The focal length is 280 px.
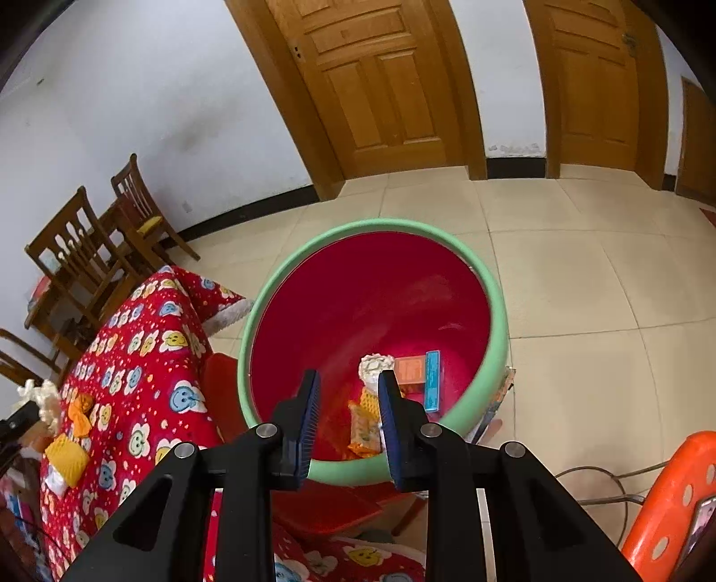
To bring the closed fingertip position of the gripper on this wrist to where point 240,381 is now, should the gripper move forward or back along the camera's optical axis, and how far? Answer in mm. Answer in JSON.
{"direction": "forward", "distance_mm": 106}

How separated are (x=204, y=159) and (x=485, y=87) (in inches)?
67.22

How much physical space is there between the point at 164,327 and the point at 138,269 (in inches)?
54.76

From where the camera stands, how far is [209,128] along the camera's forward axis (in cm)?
128.2

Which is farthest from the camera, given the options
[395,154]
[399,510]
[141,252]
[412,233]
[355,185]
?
[355,185]

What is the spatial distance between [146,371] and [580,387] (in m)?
0.88

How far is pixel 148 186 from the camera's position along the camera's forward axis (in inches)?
65.86

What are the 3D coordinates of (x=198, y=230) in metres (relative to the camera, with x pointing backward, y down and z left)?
(-1.999, -0.628, 1.270)

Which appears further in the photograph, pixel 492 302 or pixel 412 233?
pixel 412 233

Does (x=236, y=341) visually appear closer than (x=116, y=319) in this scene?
No

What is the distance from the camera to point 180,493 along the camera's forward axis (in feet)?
0.15

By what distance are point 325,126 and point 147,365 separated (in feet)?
5.41

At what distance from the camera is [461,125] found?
1164 mm

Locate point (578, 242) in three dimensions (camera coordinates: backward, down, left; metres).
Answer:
(-0.798, -0.250, -0.894)

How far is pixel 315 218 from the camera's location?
1.50 m

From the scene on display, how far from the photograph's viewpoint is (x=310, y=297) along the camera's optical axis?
325 millimetres

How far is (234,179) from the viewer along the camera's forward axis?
158.7 cm

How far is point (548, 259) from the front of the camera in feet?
2.66

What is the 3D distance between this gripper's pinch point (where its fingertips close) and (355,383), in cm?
30.8

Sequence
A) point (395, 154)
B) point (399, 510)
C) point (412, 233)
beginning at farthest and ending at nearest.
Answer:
1. point (395, 154)
2. point (399, 510)
3. point (412, 233)

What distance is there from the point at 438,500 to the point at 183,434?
19.5cm

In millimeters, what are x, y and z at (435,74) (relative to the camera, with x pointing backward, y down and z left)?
(-1025, -1214, -439)

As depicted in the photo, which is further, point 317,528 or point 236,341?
point 236,341

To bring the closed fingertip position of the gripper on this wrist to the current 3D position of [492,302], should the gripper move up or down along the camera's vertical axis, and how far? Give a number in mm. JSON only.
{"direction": "up", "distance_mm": 39}

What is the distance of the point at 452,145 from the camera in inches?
52.66

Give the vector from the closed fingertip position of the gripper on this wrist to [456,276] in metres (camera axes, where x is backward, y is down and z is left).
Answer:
(-0.120, -0.065, -0.099)

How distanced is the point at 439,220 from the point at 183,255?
1.91 meters
